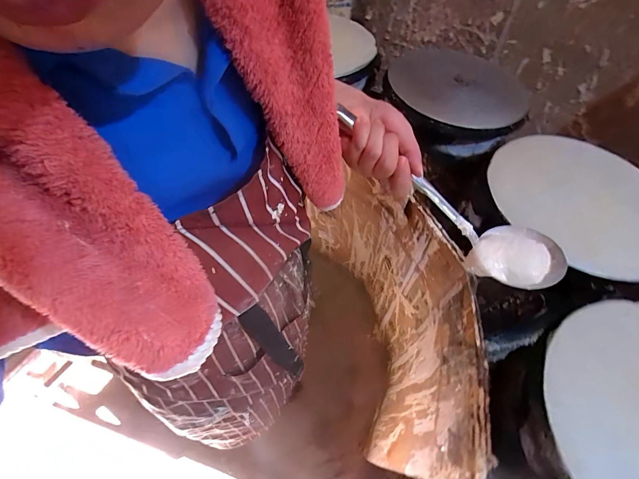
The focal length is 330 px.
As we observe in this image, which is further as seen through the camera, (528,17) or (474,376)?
(528,17)

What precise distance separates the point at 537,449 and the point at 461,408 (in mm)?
147

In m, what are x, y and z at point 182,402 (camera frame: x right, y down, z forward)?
(-0.183, 0.218, 0.436)

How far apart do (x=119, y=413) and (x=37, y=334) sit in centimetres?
133.8

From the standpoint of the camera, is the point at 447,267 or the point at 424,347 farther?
the point at 424,347

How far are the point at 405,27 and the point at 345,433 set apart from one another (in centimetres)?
174.2

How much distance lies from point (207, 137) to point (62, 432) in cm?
152.8

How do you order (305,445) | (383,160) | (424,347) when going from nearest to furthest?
(383,160)
(424,347)
(305,445)

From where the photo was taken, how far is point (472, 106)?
2.867 feet

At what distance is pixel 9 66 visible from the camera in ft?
0.353

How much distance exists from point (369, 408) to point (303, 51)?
127.7 centimetres

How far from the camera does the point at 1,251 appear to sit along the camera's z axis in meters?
0.107

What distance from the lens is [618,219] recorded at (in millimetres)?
717

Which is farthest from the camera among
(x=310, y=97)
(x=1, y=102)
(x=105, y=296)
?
(x=310, y=97)

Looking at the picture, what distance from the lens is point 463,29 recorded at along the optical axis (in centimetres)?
137.0

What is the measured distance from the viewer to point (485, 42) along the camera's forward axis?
4.389ft

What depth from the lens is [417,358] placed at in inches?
38.49

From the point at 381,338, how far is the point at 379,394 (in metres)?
0.215

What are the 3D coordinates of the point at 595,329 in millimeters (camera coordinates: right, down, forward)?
(459, 151, 545)

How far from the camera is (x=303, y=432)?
119.2 centimetres

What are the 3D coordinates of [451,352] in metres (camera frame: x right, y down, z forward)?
(0.271, 0.232, 0.670)

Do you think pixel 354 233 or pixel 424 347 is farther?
pixel 354 233

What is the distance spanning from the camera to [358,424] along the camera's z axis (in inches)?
47.37
